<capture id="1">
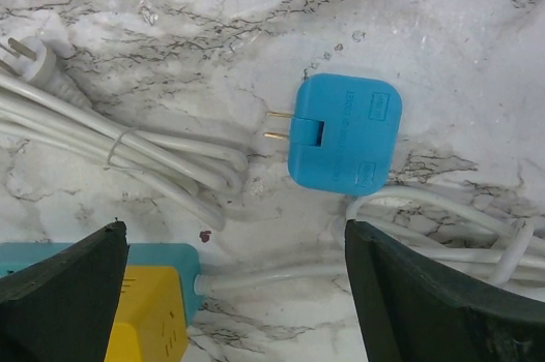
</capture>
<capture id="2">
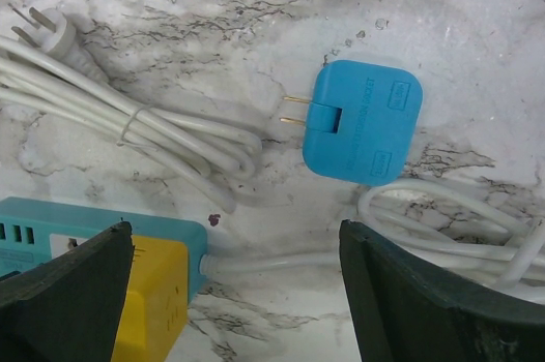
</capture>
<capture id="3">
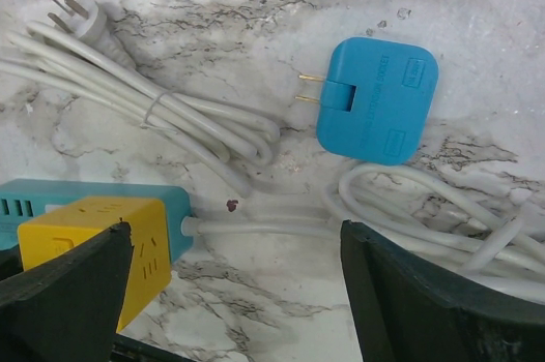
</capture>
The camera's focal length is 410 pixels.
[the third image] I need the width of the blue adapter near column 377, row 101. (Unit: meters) ~0.058 m.
